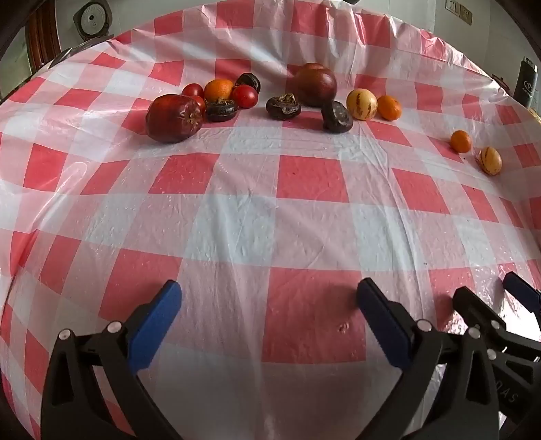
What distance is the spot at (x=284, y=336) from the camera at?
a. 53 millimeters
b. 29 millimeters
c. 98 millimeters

c.

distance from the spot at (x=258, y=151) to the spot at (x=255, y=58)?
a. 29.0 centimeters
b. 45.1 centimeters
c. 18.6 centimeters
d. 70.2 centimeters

c.

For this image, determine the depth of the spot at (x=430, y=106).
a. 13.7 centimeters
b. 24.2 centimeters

b.

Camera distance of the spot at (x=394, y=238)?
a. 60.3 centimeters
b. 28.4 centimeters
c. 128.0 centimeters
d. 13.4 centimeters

d.

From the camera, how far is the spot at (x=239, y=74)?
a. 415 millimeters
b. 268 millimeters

b.

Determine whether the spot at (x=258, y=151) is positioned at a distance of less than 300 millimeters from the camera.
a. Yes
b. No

a.

